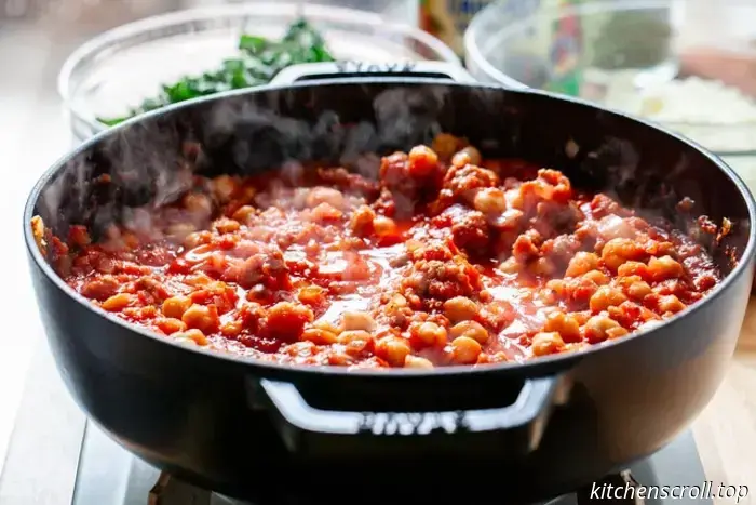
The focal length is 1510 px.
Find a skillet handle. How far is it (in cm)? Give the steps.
Location: (415, 425)
Endpoints: (277, 427), (547, 421)
Size in pixels = √((547 - 277)² + (427 - 421)²) = 270 px
Physical size ≈ 9.5 cm
Depth = focal length × physical size / size in pixels = 1510 × 9.5 / 270 = 53.1 cm
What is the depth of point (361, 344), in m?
0.63
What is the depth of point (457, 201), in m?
0.76
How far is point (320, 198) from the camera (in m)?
0.77
